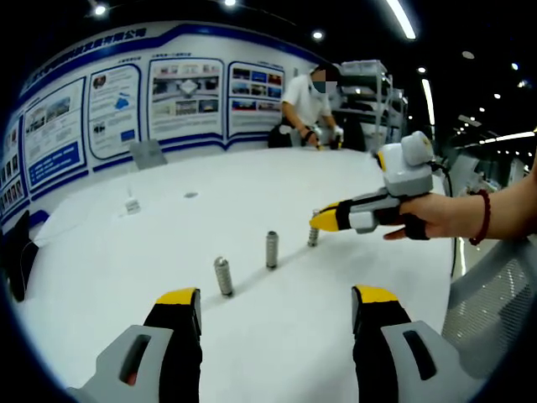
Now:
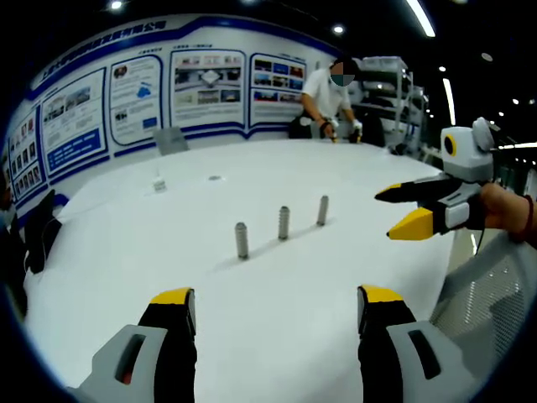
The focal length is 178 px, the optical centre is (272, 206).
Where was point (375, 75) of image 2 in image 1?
[354, 80]
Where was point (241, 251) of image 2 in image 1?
[224, 289]
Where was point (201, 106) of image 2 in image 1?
[179, 117]
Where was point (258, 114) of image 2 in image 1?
[236, 124]
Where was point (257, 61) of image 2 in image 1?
[235, 70]
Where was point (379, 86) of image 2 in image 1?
[357, 90]
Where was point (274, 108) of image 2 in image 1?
[253, 117]
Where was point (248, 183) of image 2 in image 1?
[228, 200]
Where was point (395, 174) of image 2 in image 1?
[378, 179]
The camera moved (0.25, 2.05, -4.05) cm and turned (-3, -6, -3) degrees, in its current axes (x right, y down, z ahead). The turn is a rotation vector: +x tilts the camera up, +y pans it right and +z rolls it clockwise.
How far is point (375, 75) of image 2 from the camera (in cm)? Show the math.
In image 1: (354, 80)
Lens distortion: too large to triangulate
Depth ≈ 172.9 cm
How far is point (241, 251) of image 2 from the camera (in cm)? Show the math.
In image 1: (224, 289)
Lens distortion: too large to triangulate
Depth ≈ 23.7 cm
